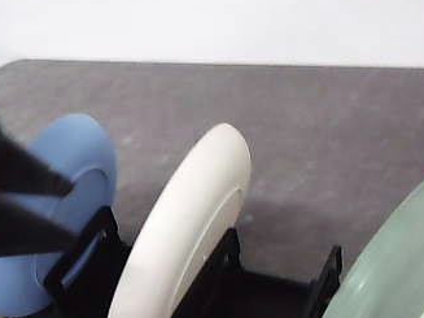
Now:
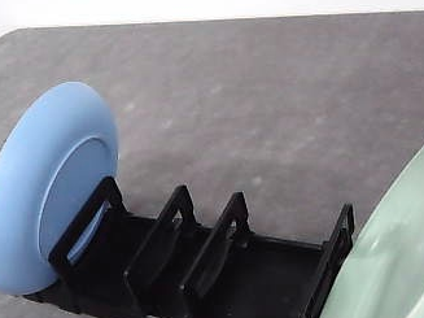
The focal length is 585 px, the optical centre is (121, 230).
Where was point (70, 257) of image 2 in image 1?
[64, 283]
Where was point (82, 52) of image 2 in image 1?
[82, 85]
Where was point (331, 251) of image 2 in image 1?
[319, 289]
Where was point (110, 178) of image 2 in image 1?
[108, 208]
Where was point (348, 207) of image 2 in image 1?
[337, 247]
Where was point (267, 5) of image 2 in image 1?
[264, 53]
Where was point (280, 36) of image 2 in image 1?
[275, 83]
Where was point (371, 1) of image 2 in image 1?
[362, 56]
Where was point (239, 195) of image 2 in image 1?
[231, 231]
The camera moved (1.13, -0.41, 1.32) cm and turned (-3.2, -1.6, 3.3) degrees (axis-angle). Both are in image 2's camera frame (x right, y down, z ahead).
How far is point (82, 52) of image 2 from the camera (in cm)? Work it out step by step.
Same point in image 1: (82, 85)
Lens distortion: small
With the camera's turn undone = (82, 85) rotated by (3.2, 1.6, -3.3) degrees = (89, 52)
Disparity in x = 89 - 82 = 7 px, too small to triangulate
Depth by eye: about 92.6 cm
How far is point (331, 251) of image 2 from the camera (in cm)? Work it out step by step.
Same point in image 1: (319, 289)
Lens distortion: small
With the camera's turn undone = (319, 289) rotated by (3.2, 1.6, -3.3) degrees = (339, 245)
Disparity in x = 339 - 331 = 8 px, too small to triangulate
Depth by eye: about 42.3 cm
